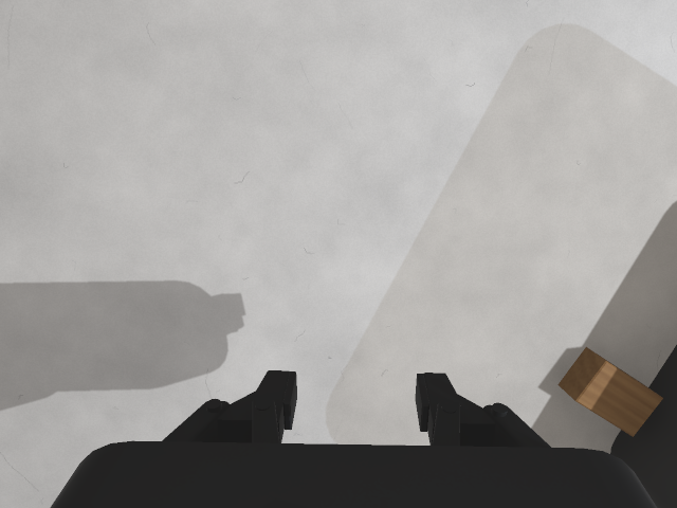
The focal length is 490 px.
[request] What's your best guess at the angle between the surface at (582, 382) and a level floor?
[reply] 89°.
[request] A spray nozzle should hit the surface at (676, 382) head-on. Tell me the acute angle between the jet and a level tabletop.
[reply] 0°.
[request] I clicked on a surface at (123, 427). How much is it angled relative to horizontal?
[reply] 0°.
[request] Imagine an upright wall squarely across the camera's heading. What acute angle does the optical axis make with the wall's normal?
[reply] 78°.
